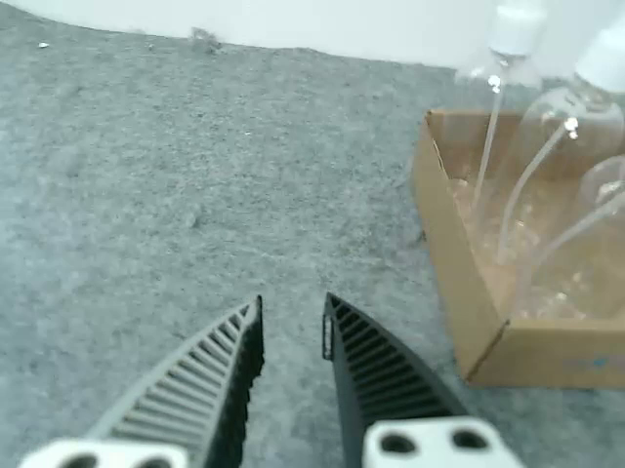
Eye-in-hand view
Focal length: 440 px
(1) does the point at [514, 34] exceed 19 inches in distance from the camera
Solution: No
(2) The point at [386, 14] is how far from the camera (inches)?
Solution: 16.6 inches from the camera.
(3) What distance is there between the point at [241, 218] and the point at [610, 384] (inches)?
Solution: They're about 8.3 inches apart.
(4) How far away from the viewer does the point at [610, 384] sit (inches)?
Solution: That's 7.8 inches.
